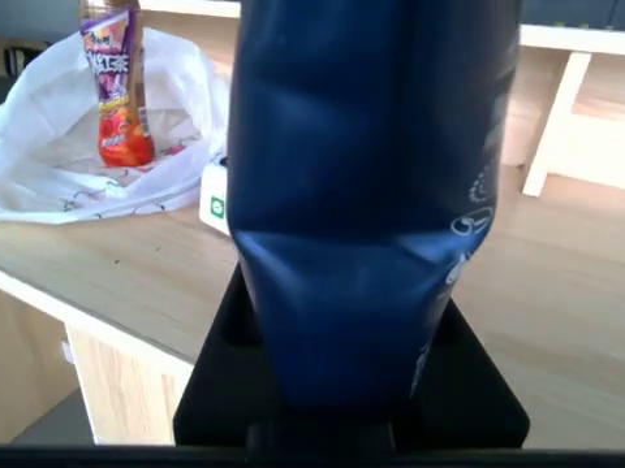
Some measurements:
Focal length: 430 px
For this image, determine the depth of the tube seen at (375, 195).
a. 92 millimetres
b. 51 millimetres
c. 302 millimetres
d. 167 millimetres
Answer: b.
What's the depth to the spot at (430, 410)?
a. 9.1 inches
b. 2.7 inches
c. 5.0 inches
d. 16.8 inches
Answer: b.
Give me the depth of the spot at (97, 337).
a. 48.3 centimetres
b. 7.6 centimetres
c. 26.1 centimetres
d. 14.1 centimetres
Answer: c.
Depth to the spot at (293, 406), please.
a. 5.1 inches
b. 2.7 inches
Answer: b.
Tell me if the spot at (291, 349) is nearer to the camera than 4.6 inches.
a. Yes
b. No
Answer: a.
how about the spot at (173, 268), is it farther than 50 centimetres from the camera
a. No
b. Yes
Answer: a.
